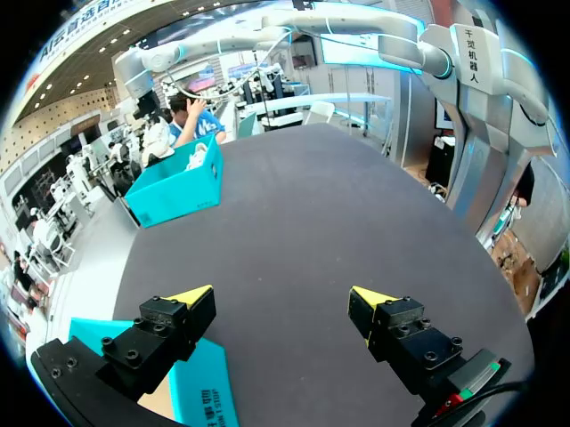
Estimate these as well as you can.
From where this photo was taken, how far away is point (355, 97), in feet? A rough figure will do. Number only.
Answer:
6
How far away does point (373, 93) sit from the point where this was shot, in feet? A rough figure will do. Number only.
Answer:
9
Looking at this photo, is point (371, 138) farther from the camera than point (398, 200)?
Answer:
Yes.
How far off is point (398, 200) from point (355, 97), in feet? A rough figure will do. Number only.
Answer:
7
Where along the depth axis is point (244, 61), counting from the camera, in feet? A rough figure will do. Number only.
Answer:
14
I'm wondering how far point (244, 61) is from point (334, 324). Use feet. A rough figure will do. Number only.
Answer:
22
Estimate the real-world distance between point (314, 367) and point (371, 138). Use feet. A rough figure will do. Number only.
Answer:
11
